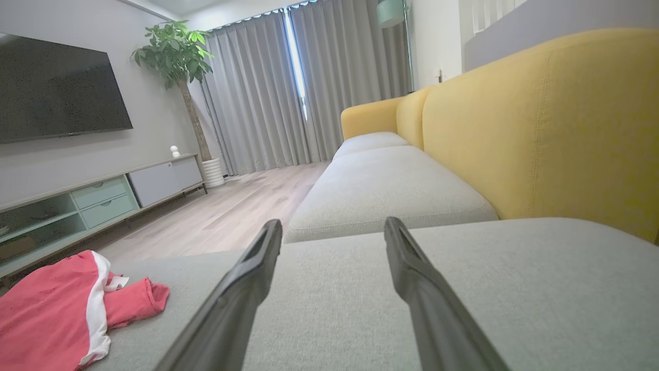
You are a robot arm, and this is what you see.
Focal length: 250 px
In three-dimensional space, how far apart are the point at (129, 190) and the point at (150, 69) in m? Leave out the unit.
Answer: 1.62
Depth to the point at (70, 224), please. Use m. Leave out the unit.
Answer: 1.71
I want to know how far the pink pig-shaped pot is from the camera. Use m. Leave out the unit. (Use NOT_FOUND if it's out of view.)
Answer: NOT_FOUND
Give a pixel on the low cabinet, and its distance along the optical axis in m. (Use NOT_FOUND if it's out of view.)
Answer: (154, 183), 2.29 meters
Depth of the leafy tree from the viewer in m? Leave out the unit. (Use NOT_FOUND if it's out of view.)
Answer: 2.67
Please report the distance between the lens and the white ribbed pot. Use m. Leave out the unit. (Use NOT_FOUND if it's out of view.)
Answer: 3.21
